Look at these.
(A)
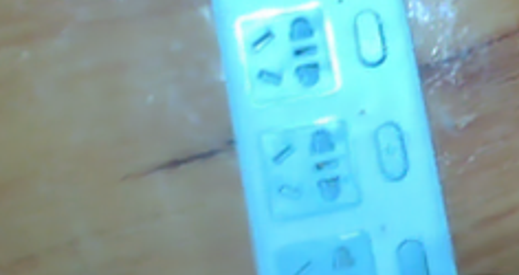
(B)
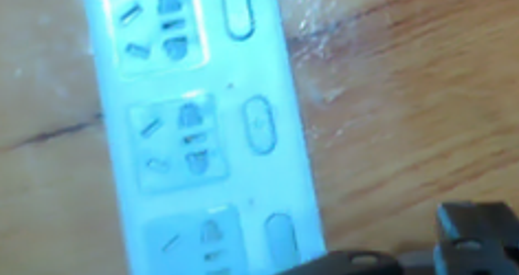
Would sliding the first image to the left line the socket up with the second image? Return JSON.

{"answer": "yes"}

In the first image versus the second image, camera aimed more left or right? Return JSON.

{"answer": "left"}

